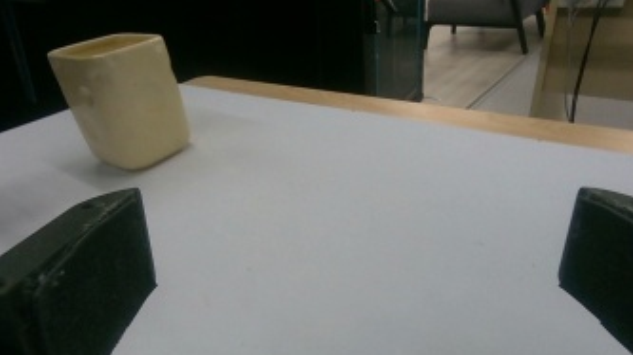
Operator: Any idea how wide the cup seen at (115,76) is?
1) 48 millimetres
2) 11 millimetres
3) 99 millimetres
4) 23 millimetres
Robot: 3
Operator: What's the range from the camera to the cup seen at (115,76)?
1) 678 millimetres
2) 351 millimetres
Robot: 2
